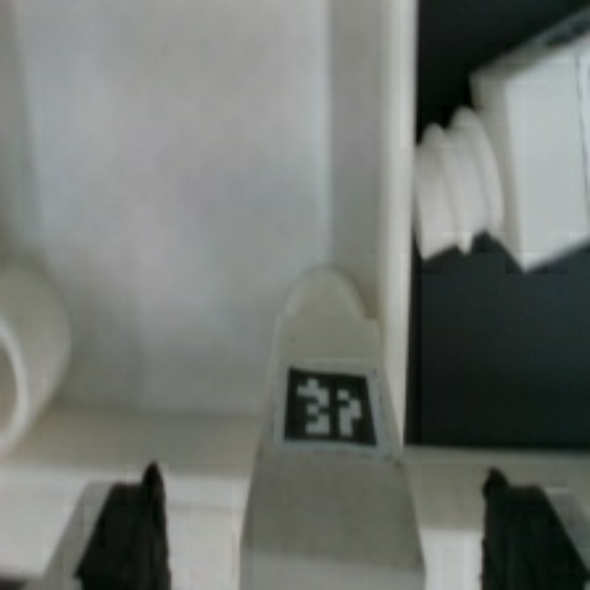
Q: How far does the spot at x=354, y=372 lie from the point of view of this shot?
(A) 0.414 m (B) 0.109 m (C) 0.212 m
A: B
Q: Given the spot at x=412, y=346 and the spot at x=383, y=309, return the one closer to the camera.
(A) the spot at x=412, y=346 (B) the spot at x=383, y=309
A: B
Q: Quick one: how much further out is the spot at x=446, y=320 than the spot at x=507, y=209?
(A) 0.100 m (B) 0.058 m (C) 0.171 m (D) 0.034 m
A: D
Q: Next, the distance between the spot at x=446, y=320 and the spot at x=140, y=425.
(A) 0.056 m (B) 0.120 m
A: B
